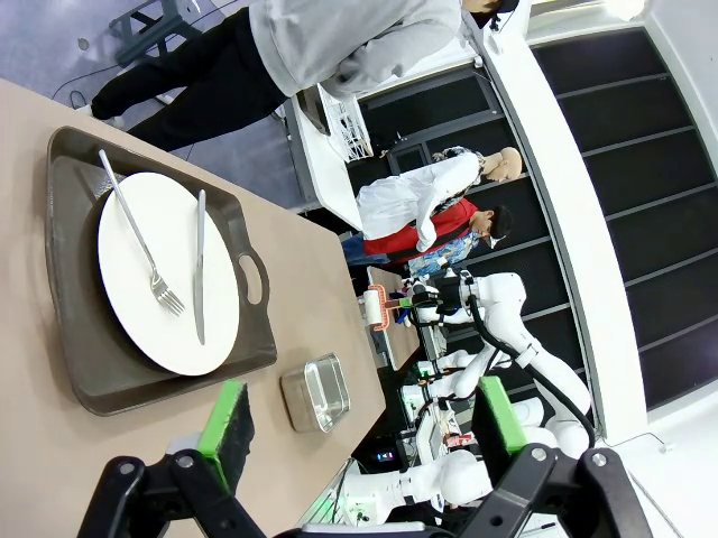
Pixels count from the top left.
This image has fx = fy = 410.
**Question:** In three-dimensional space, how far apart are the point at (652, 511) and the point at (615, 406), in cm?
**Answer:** 165.3 centimeters

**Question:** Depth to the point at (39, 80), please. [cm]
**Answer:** 111.9 centimeters

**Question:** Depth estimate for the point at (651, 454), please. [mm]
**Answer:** 2972 millimeters

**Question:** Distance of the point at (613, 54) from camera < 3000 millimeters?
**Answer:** nope

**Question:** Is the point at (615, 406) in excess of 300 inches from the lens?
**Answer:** nope

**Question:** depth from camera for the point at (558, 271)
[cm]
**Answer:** 438.4 centimeters

